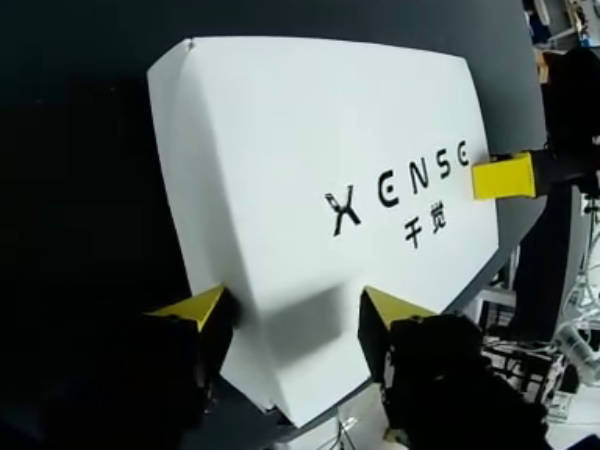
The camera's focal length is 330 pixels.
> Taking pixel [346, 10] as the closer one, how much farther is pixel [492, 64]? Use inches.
5.4 inches
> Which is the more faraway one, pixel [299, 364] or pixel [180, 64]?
Pixel [299, 364]
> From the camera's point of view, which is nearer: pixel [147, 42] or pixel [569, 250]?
Pixel [147, 42]
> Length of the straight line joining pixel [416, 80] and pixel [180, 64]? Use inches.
4.6 inches
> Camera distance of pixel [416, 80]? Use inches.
5.8 inches
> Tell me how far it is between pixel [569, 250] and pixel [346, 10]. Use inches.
46.6 inches
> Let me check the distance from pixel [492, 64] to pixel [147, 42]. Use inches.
14.4 inches
